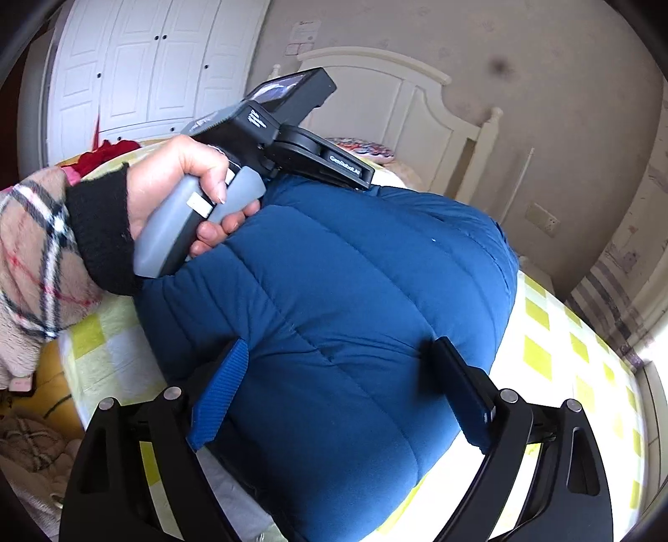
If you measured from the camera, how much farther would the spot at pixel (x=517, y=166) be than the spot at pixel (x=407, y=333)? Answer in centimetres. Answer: The spot at pixel (x=517, y=166) is farther by 70.9 centimeters.
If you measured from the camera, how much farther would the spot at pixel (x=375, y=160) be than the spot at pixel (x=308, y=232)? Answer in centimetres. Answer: The spot at pixel (x=375, y=160) is farther by 82.4 centimeters.
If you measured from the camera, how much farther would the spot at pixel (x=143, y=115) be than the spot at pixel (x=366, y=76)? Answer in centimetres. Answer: The spot at pixel (x=143, y=115) is farther by 24.1 centimeters.
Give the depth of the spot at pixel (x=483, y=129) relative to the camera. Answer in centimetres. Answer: It's roughly 81.0 centimeters from the lens.
